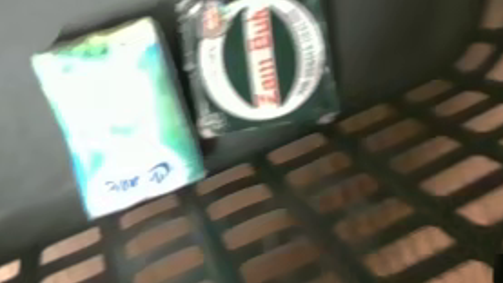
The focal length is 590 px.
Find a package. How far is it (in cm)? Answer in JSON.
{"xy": [108, 82], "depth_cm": 24.2}
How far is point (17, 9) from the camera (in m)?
0.262
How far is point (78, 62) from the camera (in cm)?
24.0
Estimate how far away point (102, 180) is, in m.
0.246
